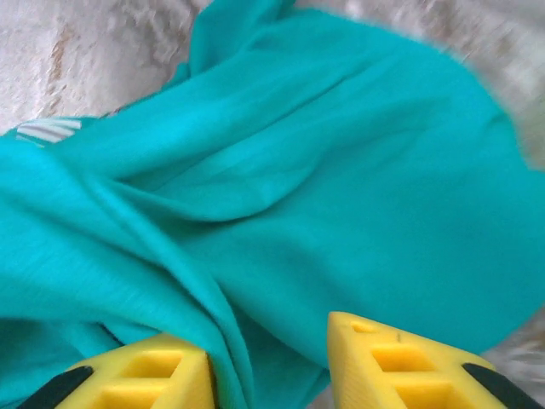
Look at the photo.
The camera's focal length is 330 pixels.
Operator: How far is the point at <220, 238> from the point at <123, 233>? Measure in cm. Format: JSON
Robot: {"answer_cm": 9.4}
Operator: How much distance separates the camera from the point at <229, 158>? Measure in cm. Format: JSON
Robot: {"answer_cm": 18.7}
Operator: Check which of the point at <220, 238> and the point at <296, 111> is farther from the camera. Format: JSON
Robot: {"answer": "point at <296, 111>"}
